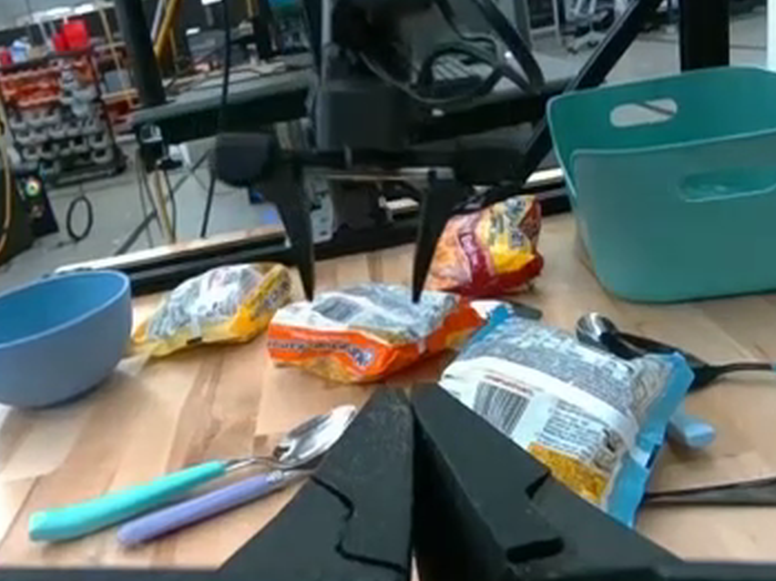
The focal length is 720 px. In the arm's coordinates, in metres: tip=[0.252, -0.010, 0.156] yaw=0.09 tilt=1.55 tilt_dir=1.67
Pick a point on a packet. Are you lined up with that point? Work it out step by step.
Packet: at (364, 335)
Going straight down, the gripper lands: below the picture
Gap right in the picture ≈ -0.023 m
Gap up in the picture ≈ 0.331 m
Picture right, in the arm's axes = (cos(yaw), sin(yaw)) = (cos(0.09), sin(0.09)) = (0.996, 0.090)
Picture up, in the arm's axes = (-sin(yaw), cos(yaw)) = (-0.090, 0.996)
Move = gap right × picture right + gap up × picture up = -0.023 × (0.996, 0.090) + 0.331 × (-0.090, 0.996) = (-0.053, 0.328) m
Goal = tip + move = (0.252, -0.010) + (-0.053, 0.328) = (0.199, 0.318) m
Length of the move = √((-0.053)² + 0.328²) = 0.332 m
Lined up (within 0.02 m)? 0.332 ≥ 0.02, so no
